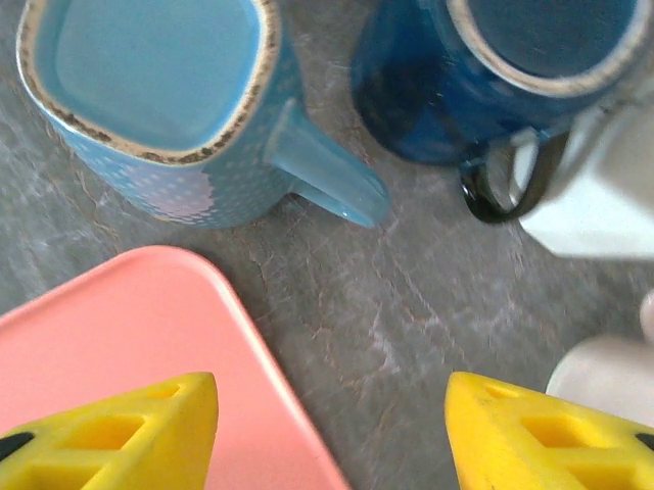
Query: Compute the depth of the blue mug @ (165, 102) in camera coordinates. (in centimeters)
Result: ~8.7 centimeters
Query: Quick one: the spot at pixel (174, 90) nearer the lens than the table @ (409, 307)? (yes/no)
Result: yes
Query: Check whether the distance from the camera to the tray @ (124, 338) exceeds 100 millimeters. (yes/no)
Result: yes
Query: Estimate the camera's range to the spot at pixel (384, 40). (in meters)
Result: ~0.145 meters
